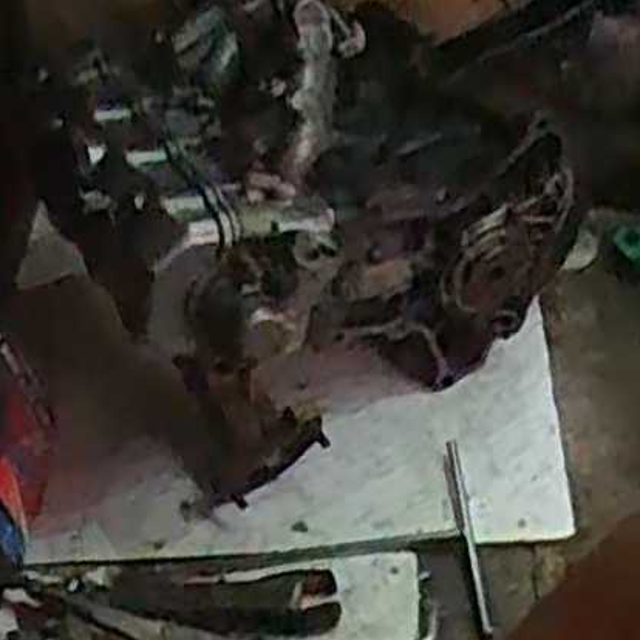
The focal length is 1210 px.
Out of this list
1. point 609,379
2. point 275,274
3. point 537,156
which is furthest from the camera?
point 609,379

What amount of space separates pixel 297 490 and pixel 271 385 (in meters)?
0.10

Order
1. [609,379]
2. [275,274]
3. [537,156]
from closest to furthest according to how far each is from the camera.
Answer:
[275,274] < [537,156] < [609,379]

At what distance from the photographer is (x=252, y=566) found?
1.01 m

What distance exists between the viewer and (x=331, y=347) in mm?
1027

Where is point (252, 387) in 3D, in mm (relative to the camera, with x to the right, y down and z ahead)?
(-57, 57, 1013)

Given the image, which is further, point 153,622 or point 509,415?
point 509,415

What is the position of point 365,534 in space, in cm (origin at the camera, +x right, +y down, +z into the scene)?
(3.9, 18.4, 102.9)

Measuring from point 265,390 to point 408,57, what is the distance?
13.37 inches

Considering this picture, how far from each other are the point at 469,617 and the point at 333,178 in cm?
36.5

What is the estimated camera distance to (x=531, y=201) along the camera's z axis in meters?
1.04

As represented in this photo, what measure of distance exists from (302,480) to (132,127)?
0.33 meters

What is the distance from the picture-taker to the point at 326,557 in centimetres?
99.6

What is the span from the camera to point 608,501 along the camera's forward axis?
184.5 centimetres

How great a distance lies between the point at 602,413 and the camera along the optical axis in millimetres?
1907

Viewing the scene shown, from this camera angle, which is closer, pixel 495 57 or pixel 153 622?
pixel 153 622

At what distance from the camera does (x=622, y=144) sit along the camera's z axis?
79.94 inches

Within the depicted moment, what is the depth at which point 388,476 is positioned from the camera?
1066 mm

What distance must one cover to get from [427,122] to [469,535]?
1.168ft

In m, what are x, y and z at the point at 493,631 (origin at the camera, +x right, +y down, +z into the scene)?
(0.138, 0.246, 0.941)

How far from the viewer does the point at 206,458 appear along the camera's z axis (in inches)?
41.31

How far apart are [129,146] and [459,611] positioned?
453mm

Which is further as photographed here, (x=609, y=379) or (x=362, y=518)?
(x=609, y=379)
